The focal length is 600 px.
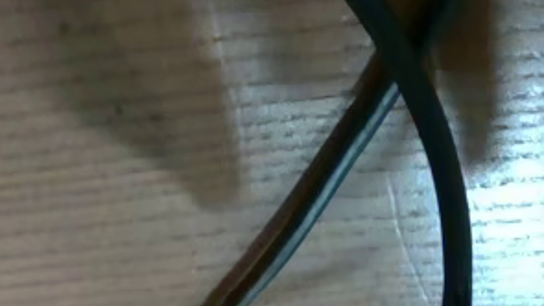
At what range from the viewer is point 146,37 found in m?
0.098

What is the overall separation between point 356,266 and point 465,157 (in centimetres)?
3.3

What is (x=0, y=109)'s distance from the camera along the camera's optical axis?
0.359 ft

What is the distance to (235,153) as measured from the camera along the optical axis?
0.109 m

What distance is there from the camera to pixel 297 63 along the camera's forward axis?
9.7 centimetres

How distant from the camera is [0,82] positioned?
0.348ft

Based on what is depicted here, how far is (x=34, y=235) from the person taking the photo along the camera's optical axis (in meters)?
0.126

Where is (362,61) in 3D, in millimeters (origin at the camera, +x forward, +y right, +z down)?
(95, 15, -15)

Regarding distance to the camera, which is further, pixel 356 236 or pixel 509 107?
pixel 356 236

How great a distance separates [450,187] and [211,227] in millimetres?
48

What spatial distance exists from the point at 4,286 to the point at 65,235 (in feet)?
0.072

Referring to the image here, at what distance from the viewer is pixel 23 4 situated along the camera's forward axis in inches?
3.84

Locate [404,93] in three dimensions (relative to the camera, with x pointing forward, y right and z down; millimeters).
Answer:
(91, 21, -9)

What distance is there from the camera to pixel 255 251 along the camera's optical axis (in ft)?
0.400

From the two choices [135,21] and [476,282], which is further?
[476,282]

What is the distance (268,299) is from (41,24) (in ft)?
0.226

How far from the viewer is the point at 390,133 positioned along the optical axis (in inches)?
4.04

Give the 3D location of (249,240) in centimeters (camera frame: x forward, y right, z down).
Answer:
(12.0, -0.4, 1.7)

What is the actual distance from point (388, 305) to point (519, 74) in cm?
5.9
